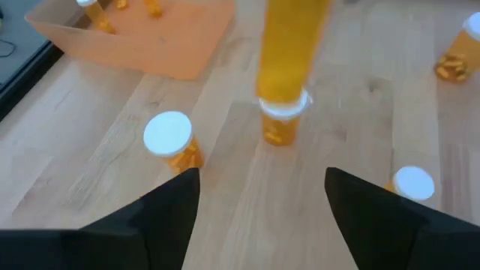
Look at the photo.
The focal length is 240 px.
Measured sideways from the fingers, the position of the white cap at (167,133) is 7.7 cm to the left.
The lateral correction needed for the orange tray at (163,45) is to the left.
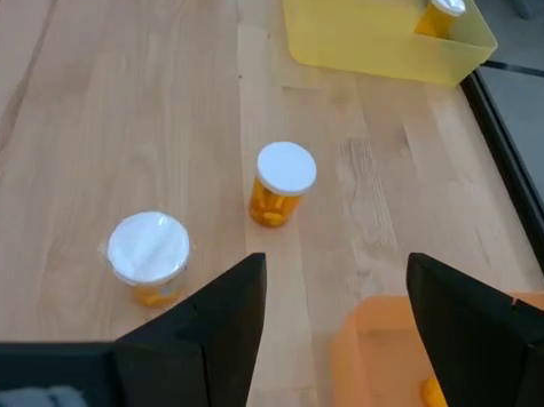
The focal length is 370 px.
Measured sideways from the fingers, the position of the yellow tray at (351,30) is 4.4 cm to the right.
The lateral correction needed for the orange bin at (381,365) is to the right.
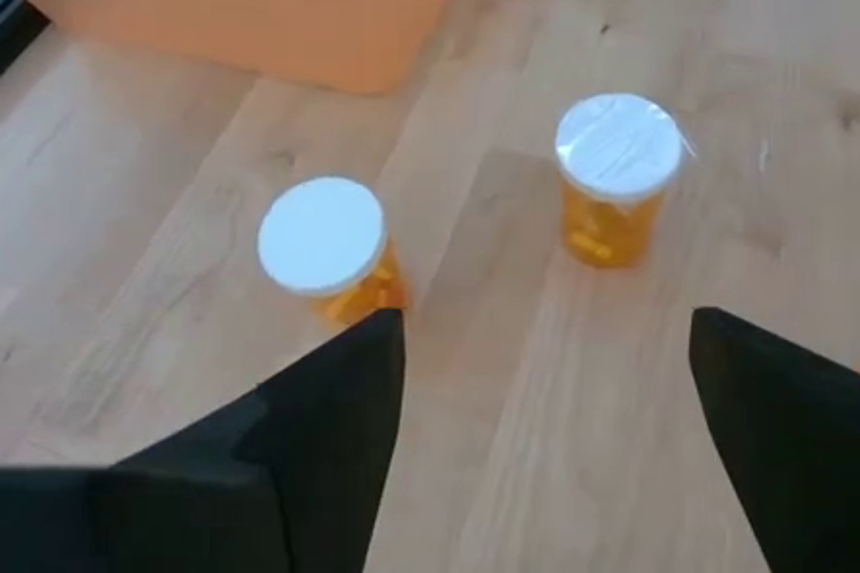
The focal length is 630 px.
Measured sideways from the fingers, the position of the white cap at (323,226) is 7.0 cm to the left.
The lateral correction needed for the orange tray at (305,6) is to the left.
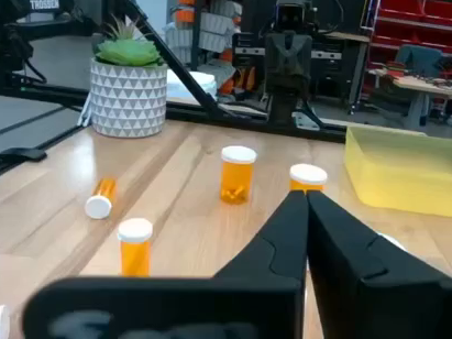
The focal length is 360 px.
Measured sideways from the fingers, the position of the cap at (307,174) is 3.6 cm to the right.
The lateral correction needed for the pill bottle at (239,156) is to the left.
